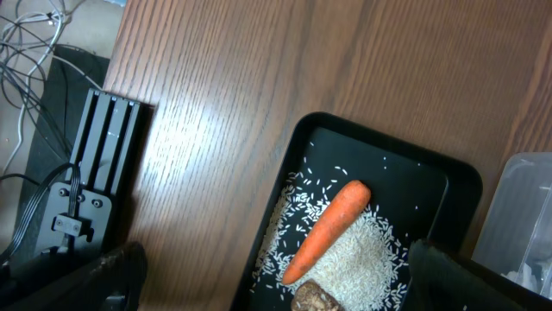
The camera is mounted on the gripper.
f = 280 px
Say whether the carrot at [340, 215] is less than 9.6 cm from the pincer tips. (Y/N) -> N.
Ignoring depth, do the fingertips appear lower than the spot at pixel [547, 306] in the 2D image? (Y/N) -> N.
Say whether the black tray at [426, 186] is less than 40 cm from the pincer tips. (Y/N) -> Y.
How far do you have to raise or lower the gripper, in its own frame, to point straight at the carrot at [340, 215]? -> Down 10.5 cm.
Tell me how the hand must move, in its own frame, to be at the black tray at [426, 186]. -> Right 15.9 cm, down 8.8 cm and forward 18.4 cm.
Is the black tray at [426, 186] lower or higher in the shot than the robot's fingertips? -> Higher.
